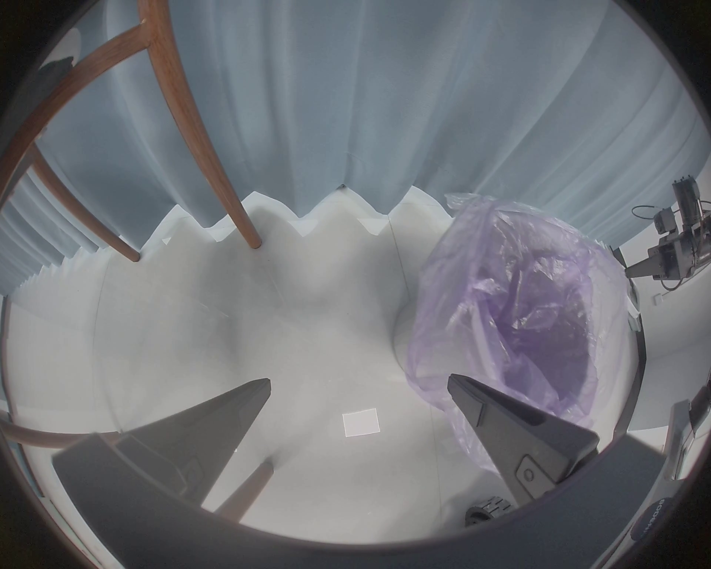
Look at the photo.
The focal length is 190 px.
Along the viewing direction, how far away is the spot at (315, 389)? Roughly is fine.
292 mm
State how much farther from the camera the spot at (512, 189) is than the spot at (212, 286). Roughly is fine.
64 mm
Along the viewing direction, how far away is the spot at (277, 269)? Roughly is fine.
361 mm
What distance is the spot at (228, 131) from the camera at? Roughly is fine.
211 mm
